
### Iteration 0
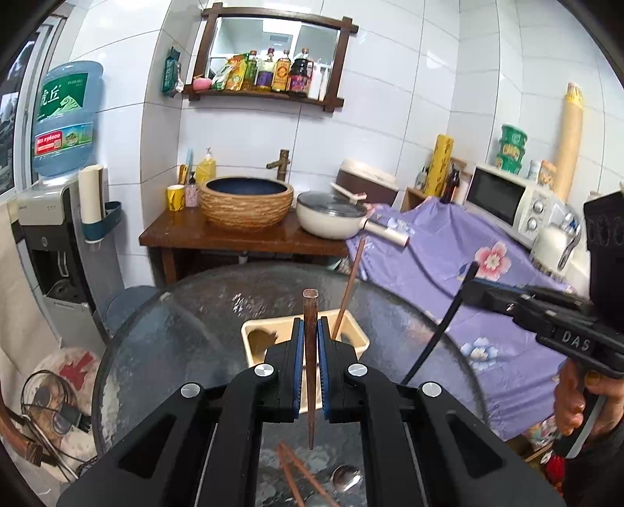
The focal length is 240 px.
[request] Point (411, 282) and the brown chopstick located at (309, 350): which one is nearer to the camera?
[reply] For point (411, 282) versus the brown chopstick located at (309, 350), closer to the camera is the brown chopstick located at (309, 350).

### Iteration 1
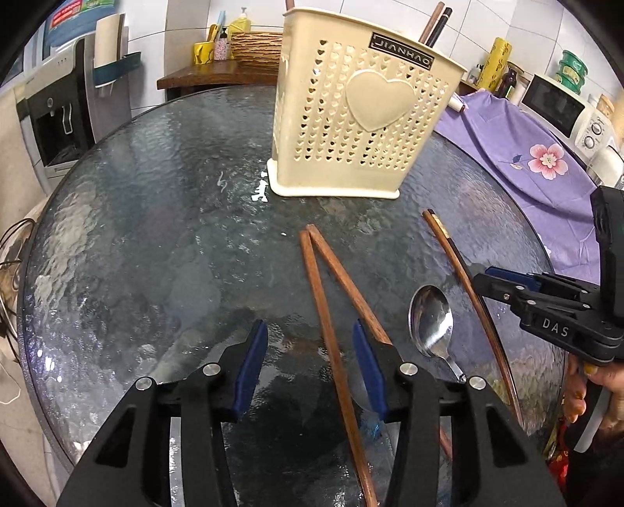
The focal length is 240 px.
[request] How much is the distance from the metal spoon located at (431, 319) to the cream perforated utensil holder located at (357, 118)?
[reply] Going straight from the metal spoon located at (431, 319) to the cream perforated utensil holder located at (357, 118) covers 14.8 centimetres.
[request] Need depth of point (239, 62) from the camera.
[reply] Looking through the camera, point (239, 62) is about 58.1 centimetres away.
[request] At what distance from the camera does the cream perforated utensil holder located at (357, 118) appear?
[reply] The camera sees the cream perforated utensil holder located at (357, 118) at a depth of 14.9 centimetres.
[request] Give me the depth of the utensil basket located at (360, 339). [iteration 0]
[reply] The camera's distance to the utensil basket located at (360, 339) comes out to 28.6 centimetres.
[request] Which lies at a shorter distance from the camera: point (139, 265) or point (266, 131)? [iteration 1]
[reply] Of point (139, 265) and point (266, 131), the shallower in depth is point (139, 265).
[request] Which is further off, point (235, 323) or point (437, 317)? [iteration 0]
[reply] Of point (235, 323) and point (437, 317), the more distant from the viewpoint is point (437, 317).
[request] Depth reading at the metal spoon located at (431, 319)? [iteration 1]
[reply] In camera coordinates, the metal spoon located at (431, 319) has a depth of 13.6 centimetres.
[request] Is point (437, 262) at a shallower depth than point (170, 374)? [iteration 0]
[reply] no
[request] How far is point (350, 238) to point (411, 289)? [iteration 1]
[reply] From point (350, 238) to point (411, 289) it is 6.3 centimetres.
